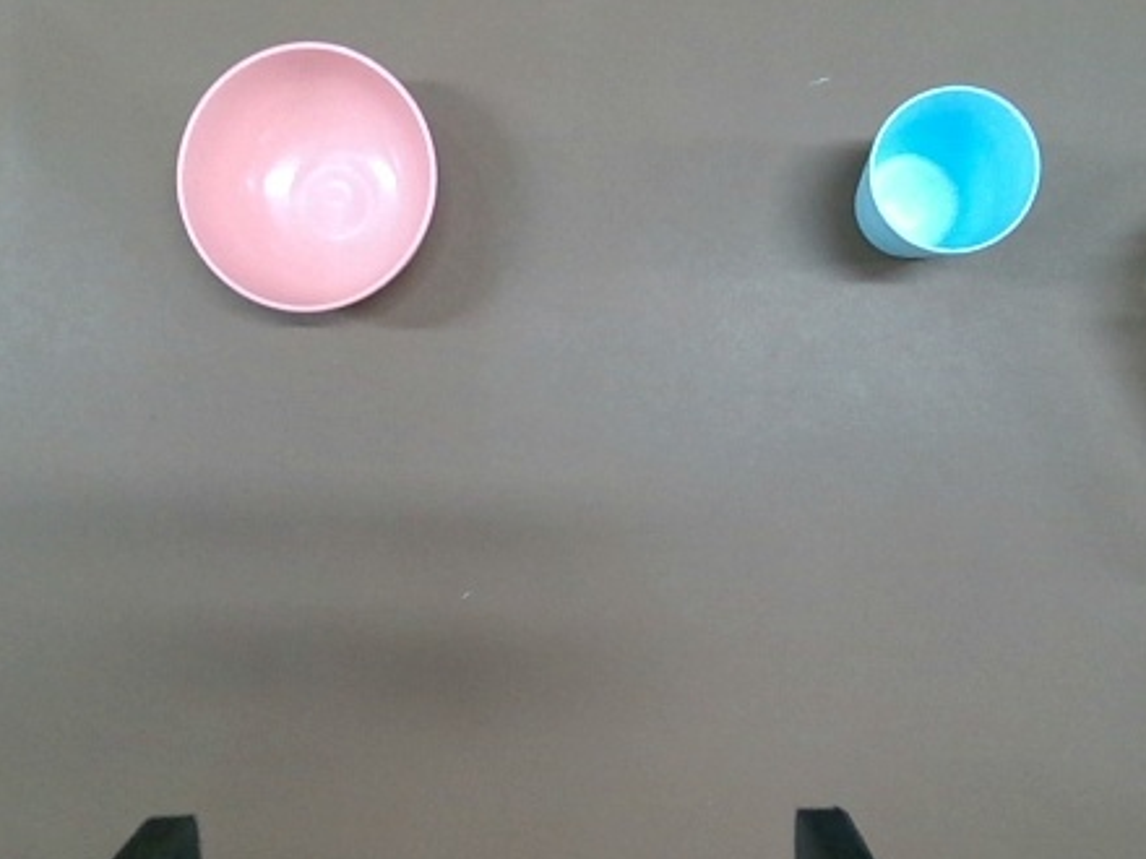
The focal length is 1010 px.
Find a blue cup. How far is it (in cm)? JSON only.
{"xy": [954, 173], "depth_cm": 52.0}
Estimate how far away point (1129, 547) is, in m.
0.54
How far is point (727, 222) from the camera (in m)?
0.54
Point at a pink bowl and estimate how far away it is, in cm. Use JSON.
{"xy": [306, 178], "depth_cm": 54.3}
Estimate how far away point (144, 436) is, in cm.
57.3
